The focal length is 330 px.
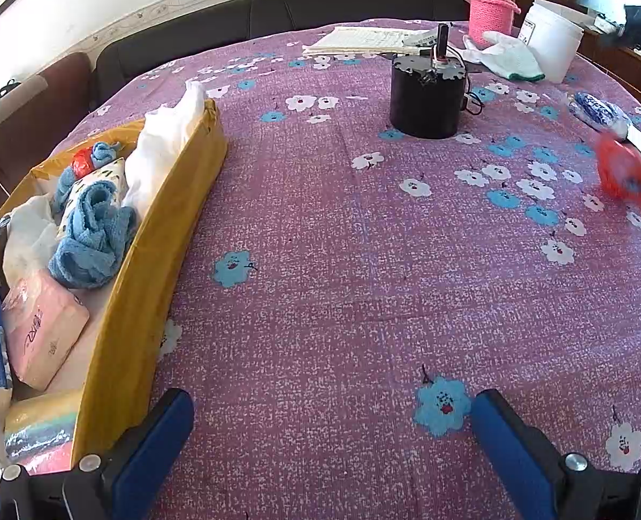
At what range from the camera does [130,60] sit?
3.820 ft

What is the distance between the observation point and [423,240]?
158mm

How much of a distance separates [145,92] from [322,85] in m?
0.346

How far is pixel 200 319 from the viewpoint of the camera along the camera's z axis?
142mm

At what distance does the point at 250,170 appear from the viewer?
0.218 metres

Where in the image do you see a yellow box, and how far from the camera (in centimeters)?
(159,278), 13.5 centimeters

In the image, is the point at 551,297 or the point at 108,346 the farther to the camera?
the point at 551,297

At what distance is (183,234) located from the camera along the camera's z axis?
0.162 metres

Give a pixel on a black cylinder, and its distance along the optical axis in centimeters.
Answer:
(426,96), 20.4 centimeters

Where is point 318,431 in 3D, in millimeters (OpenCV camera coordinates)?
(-1, 60, 105)

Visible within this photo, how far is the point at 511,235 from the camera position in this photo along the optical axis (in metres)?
0.155

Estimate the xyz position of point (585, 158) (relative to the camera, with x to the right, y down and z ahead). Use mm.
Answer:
(224, -96, 205)

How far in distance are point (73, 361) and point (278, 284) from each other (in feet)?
0.390

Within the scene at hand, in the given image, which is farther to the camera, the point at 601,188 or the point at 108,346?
the point at 601,188

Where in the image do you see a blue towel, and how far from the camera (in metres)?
(92, 241), 0.144 metres

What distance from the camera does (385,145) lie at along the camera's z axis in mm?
221

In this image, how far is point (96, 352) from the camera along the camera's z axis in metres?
0.088

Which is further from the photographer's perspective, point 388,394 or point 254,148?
point 254,148

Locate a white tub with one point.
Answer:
(552,38)

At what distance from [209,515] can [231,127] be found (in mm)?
280

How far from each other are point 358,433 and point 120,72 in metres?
1.756
